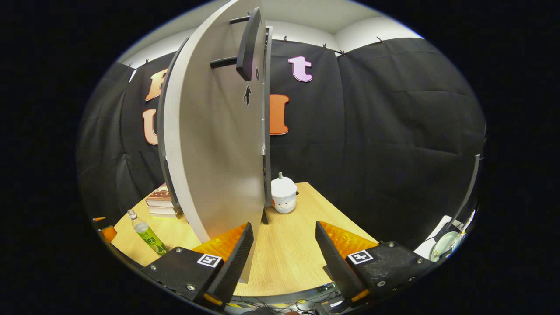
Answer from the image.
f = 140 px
Depth of the cabinet door at pixel (218, 144) from the viewer?
Answer:
5.9 inches.
At what distance from the camera does the surface at (340, 251) appear?
Answer:
3.2 inches.
I'd like the distance from the camera to the white jar at pixel (283, 199).
Answer:
22.0 inches.
Which one is farther, camera-wise: the surface at (261, 229) or the surface at (326, 249)?
Answer:
The surface at (261, 229).
